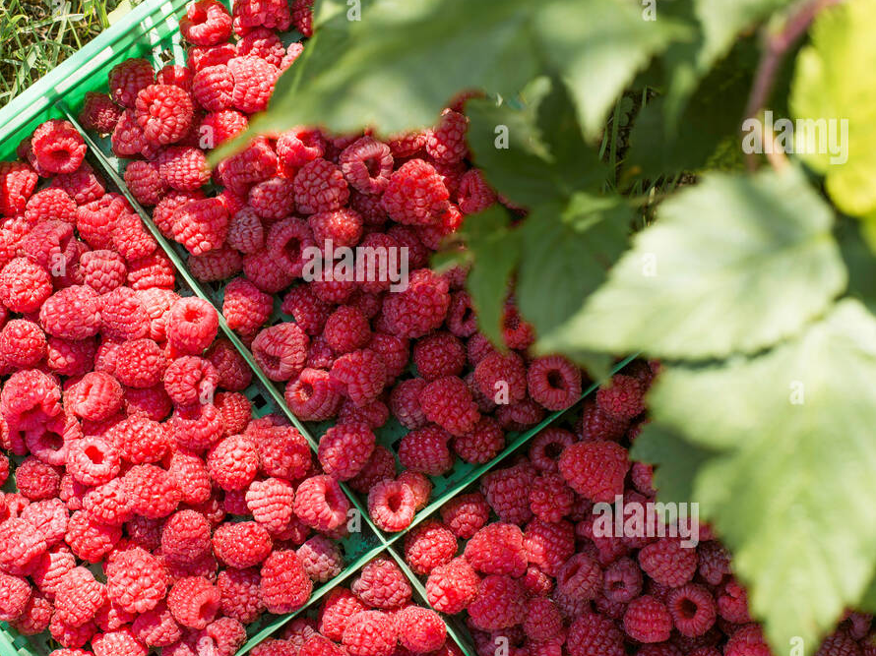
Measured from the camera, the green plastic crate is 578 millimetres away.
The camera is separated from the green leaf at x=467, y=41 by 324 millimetres.
